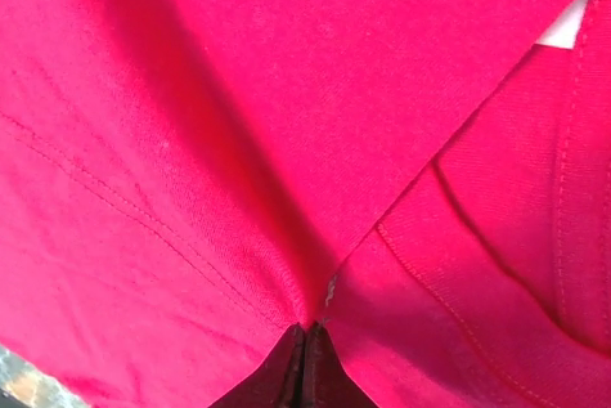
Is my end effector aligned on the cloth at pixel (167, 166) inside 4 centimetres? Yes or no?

No

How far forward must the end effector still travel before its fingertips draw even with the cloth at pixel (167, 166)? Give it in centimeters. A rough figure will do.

About 2 centimetres along the axis.

